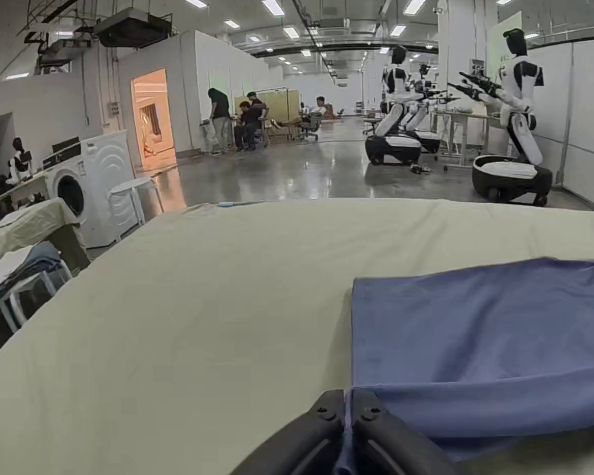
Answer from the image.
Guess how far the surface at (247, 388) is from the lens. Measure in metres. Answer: 0.27 meters.
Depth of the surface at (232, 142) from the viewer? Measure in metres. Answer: 6.68 meters.
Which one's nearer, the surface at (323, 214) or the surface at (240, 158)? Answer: The surface at (323, 214).
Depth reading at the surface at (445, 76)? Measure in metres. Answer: 4.77 meters.
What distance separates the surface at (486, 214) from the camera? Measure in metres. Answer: 0.64 meters.
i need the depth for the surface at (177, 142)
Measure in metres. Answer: 6.86 meters.
